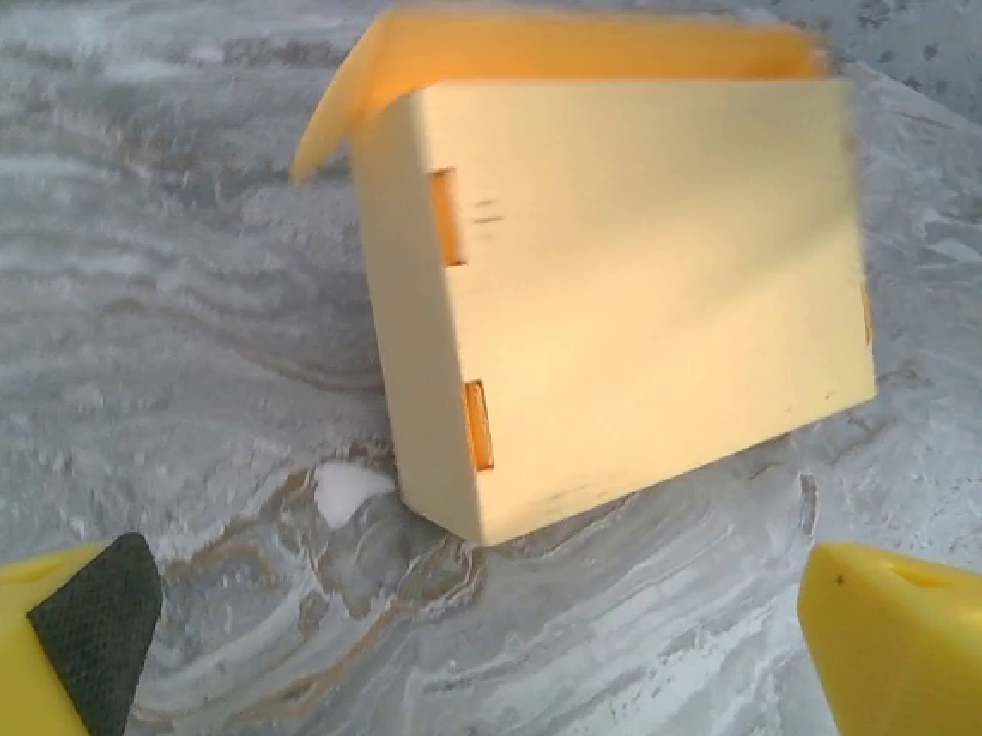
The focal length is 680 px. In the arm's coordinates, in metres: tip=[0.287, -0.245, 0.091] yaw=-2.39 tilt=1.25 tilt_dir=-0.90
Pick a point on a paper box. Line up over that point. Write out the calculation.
Paper box: at (608, 203)
Spot straight below the gripper: (385, 734)
Offset right in the image ≈ 0.031 m
Offset up in the image ≈ 0.092 m
Image right, in the arm's axes = (cos(yaw), sin(yaw)) = (cos(-2.39), sin(-2.39)) = (-0.731, -0.683)
Image up, in the arm's axes = (-sin(yaw), cos(yaw)) = (0.683, -0.731)
Move = offset right · image right + offset up · image up = 0.031 · (-0.731, -0.683) + 0.092 · (0.683, -0.731) = (0.040, -0.088) m
Goal = tip + move = (0.287, -0.245) + (0.040, -0.088) = (0.327, -0.333) m
Distance to move = √(0.040² + (-0.088)²) = 0.097 m
Lined up already (within 0.02 m)? 0.097 ≥ 0.02, so no
